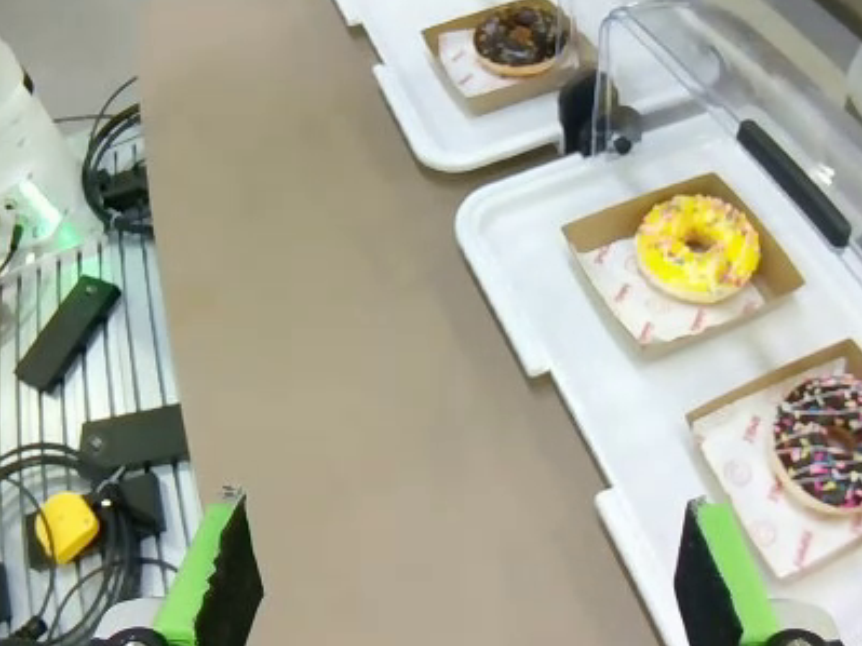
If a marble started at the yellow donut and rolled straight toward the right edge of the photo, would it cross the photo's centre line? no
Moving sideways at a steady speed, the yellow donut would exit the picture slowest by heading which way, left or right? left
